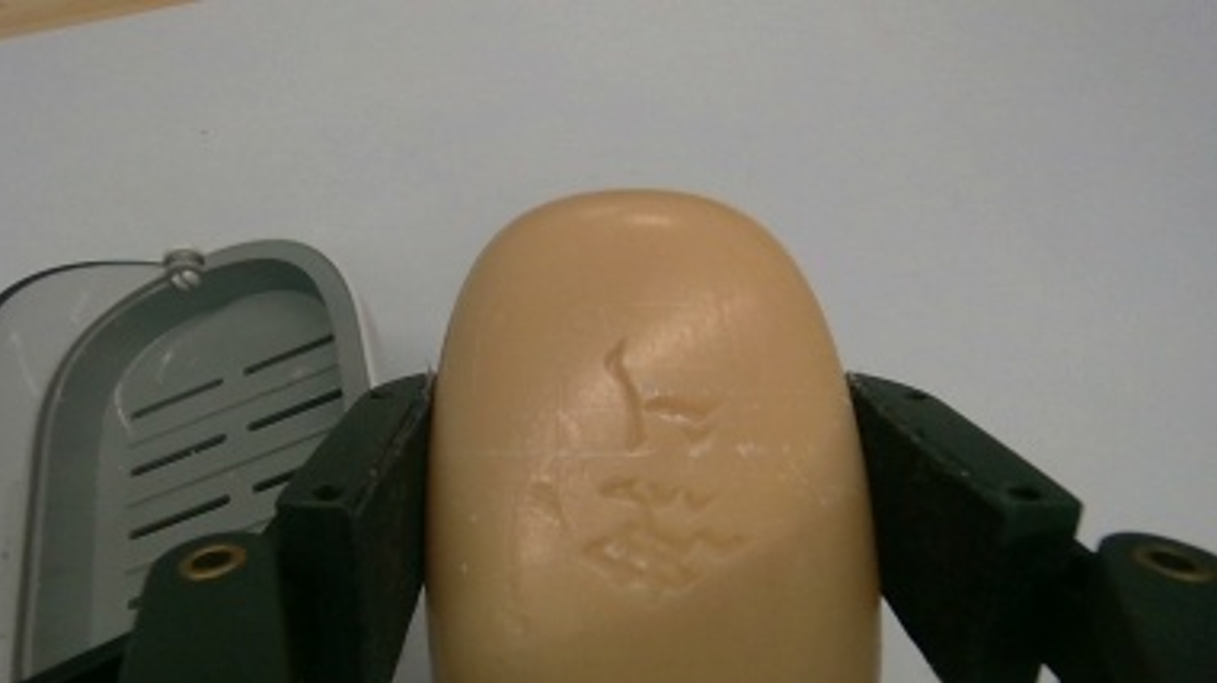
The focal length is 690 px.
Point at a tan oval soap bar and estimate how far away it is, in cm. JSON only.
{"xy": [656, 598], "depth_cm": 7.3}
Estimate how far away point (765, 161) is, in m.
0.276
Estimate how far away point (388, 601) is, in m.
0.075
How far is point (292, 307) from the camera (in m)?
0.181
